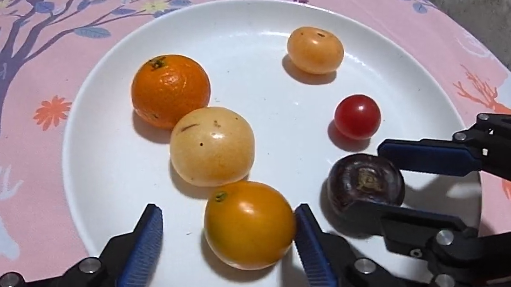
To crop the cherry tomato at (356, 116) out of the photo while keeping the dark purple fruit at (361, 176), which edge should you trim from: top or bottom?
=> top
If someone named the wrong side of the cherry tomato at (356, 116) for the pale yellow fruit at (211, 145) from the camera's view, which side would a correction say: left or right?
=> left
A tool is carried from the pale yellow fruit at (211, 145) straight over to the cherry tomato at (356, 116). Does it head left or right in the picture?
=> right
